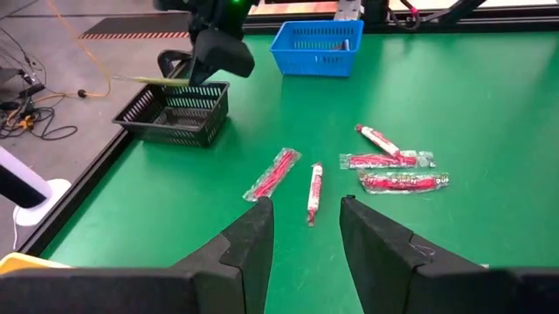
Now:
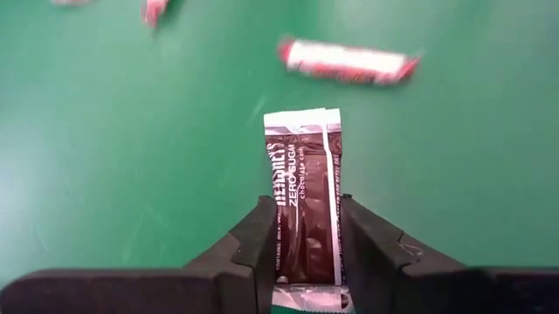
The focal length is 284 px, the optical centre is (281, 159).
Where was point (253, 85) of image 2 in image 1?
hidden
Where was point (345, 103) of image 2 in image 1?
hidden
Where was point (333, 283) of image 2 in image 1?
out of view
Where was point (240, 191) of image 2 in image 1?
out of view
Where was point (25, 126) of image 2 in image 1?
hidden
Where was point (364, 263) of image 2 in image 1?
on the gripper
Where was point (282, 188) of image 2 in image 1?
out of view
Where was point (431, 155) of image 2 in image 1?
out of view
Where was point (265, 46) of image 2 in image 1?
hidden
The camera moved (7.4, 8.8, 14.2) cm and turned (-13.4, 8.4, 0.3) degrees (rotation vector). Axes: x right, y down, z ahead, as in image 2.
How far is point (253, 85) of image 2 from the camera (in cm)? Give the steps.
Same point in image 1: hidden, so can't triangulate
Estimated depth ≈ 16.3 cm
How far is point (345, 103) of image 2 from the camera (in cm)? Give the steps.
Same point in image 1: hidden, so can't triangulate
Estimated depth ≈ 15.6 cm
